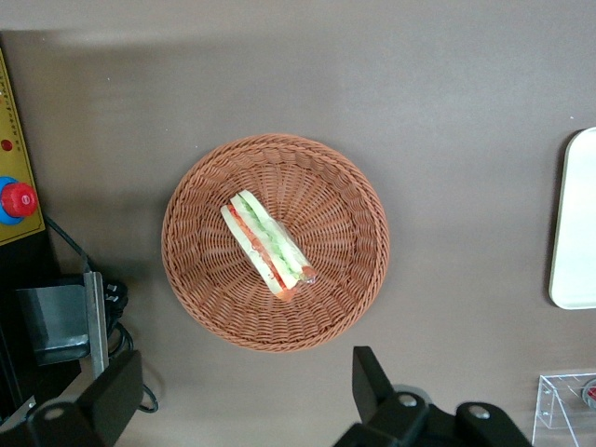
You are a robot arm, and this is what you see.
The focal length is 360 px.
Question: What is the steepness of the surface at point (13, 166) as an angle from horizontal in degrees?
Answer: 88

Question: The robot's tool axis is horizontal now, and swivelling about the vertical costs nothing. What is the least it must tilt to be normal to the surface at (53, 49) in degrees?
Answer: 90

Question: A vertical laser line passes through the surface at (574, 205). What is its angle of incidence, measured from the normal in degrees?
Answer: 1

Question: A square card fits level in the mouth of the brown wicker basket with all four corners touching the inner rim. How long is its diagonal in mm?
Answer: 274

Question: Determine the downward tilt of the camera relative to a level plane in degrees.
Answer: 77

